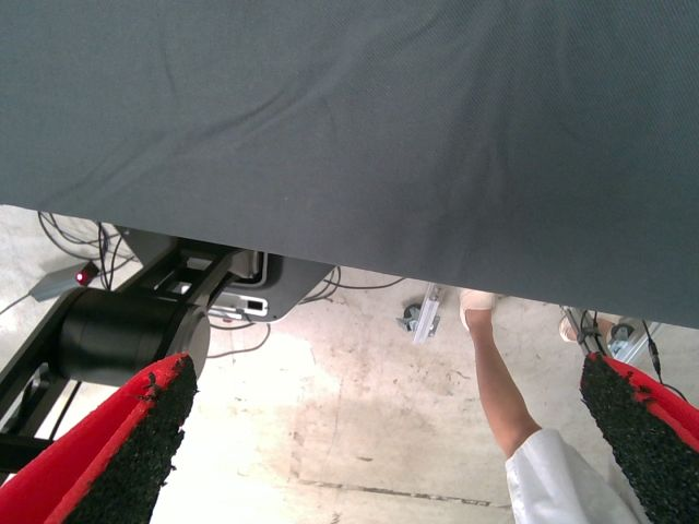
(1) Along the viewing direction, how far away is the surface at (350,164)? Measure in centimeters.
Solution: 22 centimetres.
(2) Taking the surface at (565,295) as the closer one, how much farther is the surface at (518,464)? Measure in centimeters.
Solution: 61 centimetres.
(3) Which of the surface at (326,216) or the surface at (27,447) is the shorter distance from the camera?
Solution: The surface at (326,216).
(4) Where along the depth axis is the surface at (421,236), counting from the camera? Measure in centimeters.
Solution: 25 centimetres.
